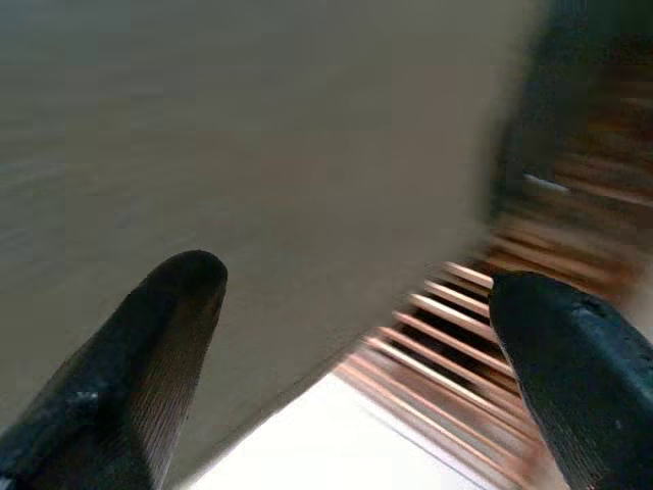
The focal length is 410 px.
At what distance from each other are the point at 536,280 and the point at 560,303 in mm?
11

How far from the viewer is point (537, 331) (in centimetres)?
8.0

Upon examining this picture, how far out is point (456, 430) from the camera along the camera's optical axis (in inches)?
31.50

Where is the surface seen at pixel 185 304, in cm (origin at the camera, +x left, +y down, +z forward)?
(2.7, 1.2, 7.8)

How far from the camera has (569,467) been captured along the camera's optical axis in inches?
2.83

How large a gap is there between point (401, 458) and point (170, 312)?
0.84 metres

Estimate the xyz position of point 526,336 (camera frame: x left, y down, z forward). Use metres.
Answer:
(-0.041, 0.020, 0.085)

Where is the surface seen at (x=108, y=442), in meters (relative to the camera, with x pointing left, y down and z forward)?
(0.030, 0.028, 0.057)

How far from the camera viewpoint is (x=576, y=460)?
7.0 cm

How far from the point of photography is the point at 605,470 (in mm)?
64

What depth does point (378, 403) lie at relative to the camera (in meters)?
0.87

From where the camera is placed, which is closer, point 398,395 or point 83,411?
point 83,411

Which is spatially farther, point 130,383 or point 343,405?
point 343,405

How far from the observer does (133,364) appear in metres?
0.06

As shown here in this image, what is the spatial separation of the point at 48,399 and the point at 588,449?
8.3 centimetres

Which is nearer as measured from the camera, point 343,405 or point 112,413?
point 112,413

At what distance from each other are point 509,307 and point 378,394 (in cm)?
85.3

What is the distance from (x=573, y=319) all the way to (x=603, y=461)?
2.2 centimetres

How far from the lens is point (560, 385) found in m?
0.07

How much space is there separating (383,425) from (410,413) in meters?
0.06

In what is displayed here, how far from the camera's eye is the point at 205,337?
0.302 feet
